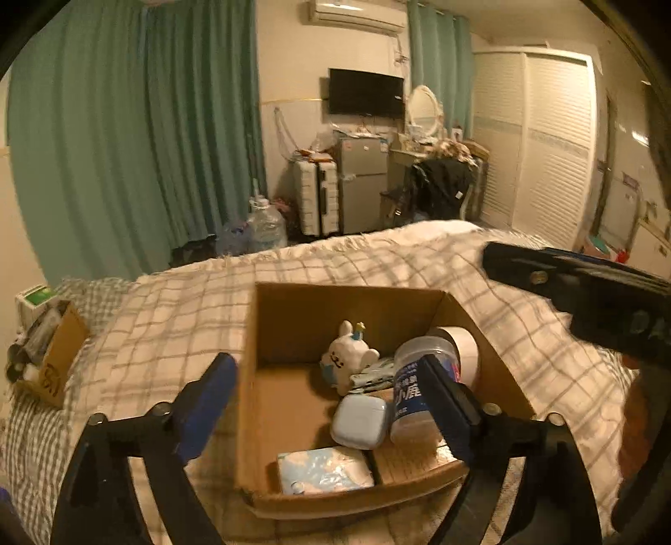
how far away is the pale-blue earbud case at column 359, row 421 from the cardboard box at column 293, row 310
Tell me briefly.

Approximately 4.9 inches.

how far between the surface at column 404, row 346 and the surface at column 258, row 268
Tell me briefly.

Roughly 13.2 inches in a straight line.

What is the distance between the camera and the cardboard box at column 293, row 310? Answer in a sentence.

The cardboard box at column 293, row 310 sits about 9.9 inches away.

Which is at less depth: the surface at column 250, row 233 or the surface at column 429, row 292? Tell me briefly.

Going with the surface at column 429, row 292.

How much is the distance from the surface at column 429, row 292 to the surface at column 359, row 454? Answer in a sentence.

It's about 7.3 inches.

